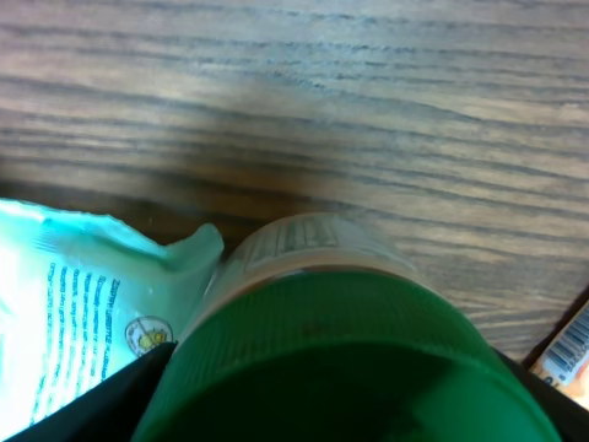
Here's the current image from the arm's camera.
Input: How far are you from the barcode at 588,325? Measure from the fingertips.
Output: 0.097 m
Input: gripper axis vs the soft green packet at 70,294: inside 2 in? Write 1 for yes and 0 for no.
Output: 0
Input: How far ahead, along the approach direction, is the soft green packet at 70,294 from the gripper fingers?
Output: 0.010 m
